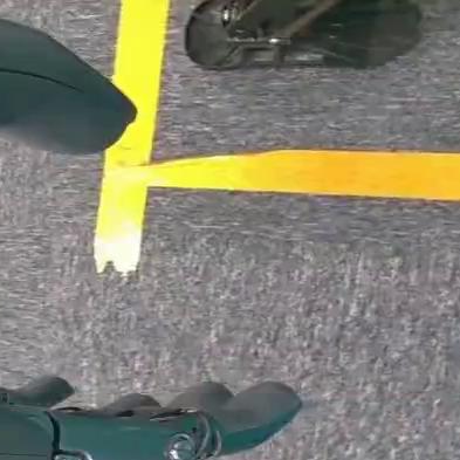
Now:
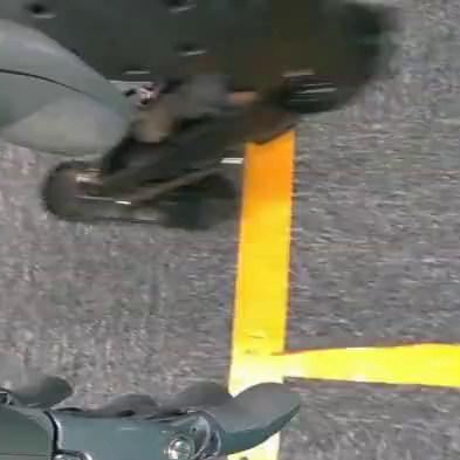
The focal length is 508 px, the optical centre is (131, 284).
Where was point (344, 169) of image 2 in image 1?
out of view
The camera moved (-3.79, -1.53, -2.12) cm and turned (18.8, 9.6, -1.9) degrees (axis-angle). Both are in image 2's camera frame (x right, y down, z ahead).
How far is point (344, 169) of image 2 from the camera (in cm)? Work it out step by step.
Match in image 1: out of view, so can't triangulate
Depth ≈ 29.3 cm
